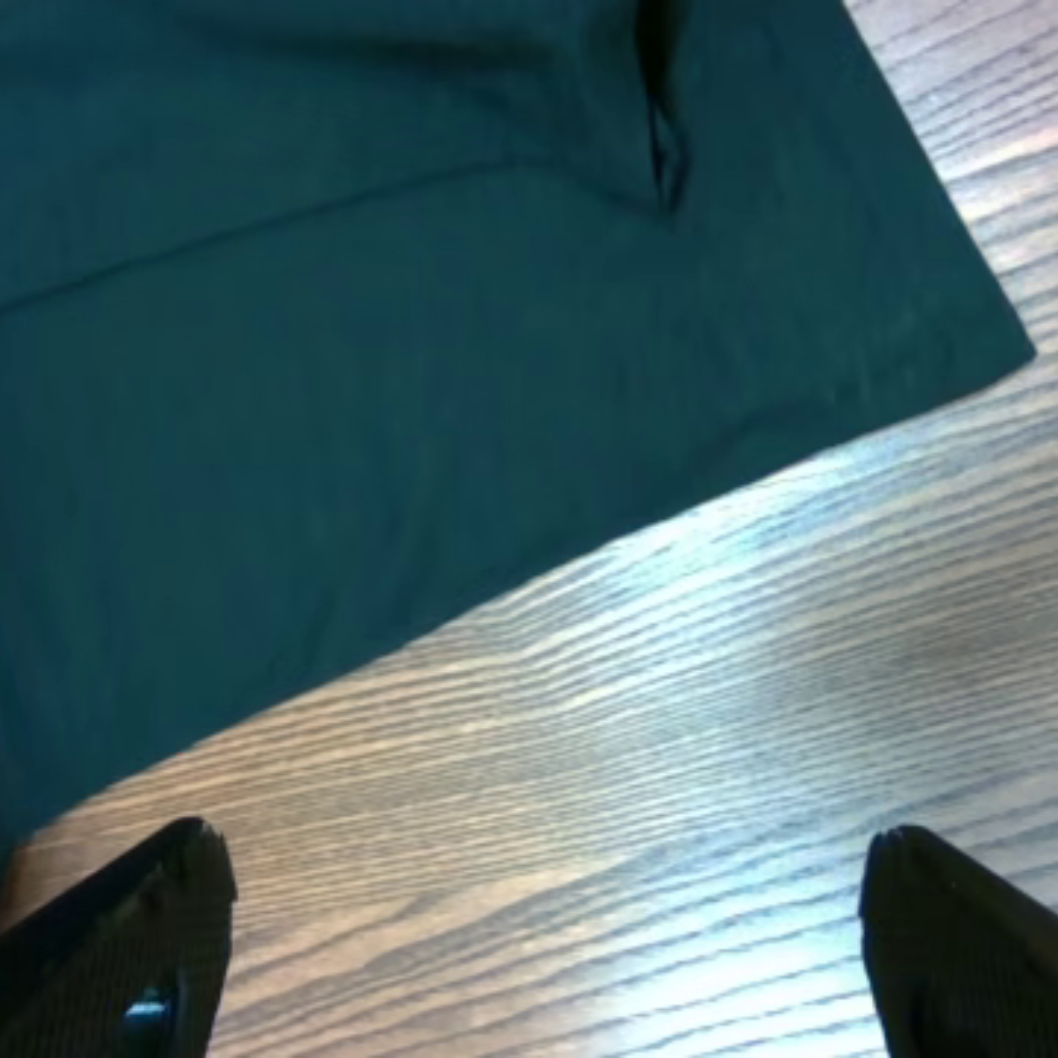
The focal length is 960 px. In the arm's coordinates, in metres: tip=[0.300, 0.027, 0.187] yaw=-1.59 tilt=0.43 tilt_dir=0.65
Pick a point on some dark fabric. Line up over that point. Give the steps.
Dark fabric: pixel (189, 321)
Spot straight below the gripper: (730, 580)
Gap right in the image ≈ -0.189 m
Gap up in the image ≈ 0.082 m
Image right, in the arm's axes = (cos(yaw), sin(yaw)) = (cos(-1.59), sin(-1.59)) = (-0.019, -1.000)
Image up, in the arm's axes = (-sin(yaw), cos(yaw)) = (1.000, -0.019)
Move = gap right × image right + gap up × image up = -0.189 × (-0.019, -1.000) + 0.082 × (1.000, -0.019) = (0.086, 0.187) m
Goal = tip + move = (0.300, 0.027) + (0.086, 0.187) = (0.386, 0.214) m
Length of the move = √(0.086² + 0.187²) = 0.206 m
Lined up already (within 0.02 m)? 0.206 ≥ 0.02, so no
